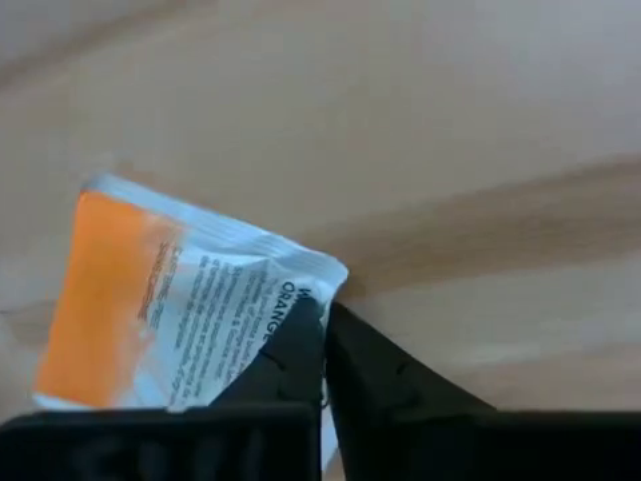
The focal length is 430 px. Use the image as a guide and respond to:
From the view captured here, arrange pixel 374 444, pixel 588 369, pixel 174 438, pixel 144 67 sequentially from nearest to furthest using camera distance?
pixel 174 438
pixel 374 444
pixel 144 67
pixel 588 369

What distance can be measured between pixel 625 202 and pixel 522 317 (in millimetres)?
33

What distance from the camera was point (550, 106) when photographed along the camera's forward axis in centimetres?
8.9

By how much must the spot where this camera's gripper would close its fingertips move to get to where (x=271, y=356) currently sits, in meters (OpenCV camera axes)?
(-0.010, 0.000, -0.036)

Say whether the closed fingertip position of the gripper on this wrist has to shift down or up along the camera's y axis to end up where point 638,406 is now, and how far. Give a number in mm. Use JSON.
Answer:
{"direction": "down", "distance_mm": 22}

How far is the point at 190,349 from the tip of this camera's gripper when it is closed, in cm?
3.8

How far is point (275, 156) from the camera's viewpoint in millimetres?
98

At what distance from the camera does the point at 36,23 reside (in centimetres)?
9.0

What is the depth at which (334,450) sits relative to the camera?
130 millimetres

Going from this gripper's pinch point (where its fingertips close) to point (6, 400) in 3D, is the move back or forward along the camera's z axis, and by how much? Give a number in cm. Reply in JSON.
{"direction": "forward", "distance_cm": 3.1}

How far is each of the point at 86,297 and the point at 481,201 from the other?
0.342ft

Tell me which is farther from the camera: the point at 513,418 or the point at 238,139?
the point at 238,139

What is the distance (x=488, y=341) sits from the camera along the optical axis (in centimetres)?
11.2

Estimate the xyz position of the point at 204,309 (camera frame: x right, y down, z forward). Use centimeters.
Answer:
(-3.0, 1.8, 11.0)

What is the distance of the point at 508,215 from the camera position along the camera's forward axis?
9.9 cm

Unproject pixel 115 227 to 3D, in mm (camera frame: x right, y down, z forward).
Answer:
(-52, -3, 106)

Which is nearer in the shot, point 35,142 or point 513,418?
point 513,418

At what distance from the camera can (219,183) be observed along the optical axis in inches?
3.99

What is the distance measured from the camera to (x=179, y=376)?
117 mm

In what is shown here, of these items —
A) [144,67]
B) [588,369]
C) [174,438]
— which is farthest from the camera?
[588,369]

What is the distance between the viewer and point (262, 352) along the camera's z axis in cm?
7.7

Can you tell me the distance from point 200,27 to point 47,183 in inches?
2.24

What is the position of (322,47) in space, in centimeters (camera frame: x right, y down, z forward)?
(0.0, -3.9, 8.8)

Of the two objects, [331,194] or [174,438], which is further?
[331,194]

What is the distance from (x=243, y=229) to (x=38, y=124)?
5.6 cm

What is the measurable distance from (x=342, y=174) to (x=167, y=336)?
6.4 cm
